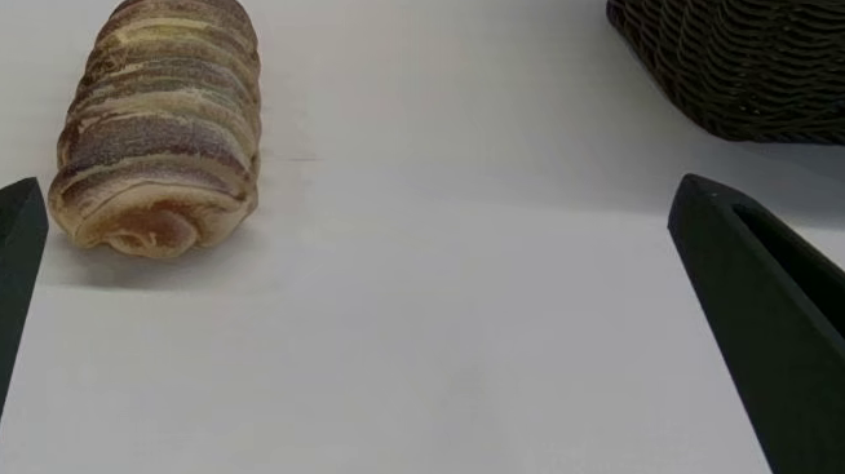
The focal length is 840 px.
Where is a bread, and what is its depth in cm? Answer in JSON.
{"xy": [154, 195], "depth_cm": 25.9}
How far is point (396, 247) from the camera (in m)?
0.297
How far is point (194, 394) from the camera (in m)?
0.240
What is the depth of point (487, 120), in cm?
36.6
